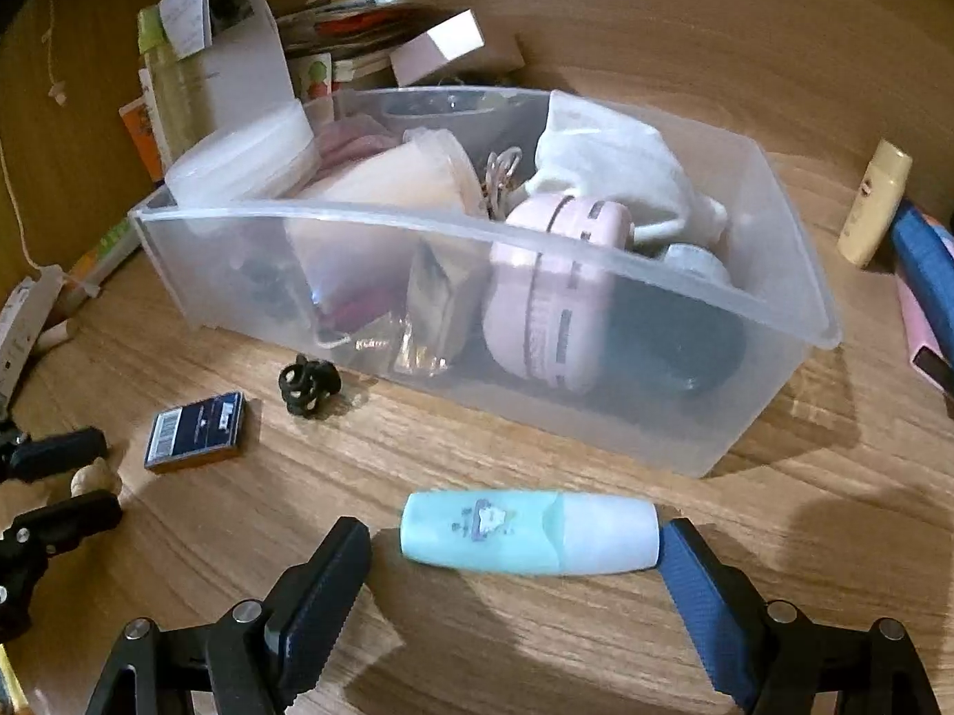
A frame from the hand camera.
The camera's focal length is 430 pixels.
<question>I'm curious how wide the mint tube is. Use a full sentence.</question>
<answer>From the image, the width of the mint tube is estimated at 2.3 centimeters.</answer>
<question>How far is the mint tube from where the picture was taken? Use a full sentence.</question>
<answer>In camera coordinates, the mint tube has a depth of 10.7 centimeters.</answer>
